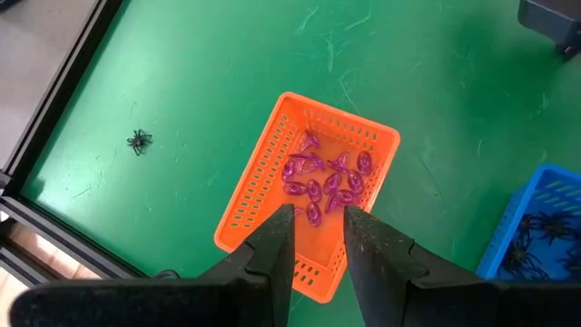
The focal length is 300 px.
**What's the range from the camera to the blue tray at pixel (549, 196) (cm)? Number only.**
24

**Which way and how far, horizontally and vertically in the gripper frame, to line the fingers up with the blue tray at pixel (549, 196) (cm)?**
right 20, then down 5

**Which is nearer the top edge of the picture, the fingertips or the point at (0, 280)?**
the fingertips

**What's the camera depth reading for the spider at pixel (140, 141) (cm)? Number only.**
36

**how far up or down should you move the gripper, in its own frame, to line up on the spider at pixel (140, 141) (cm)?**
down 4

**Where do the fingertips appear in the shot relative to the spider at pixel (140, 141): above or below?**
below

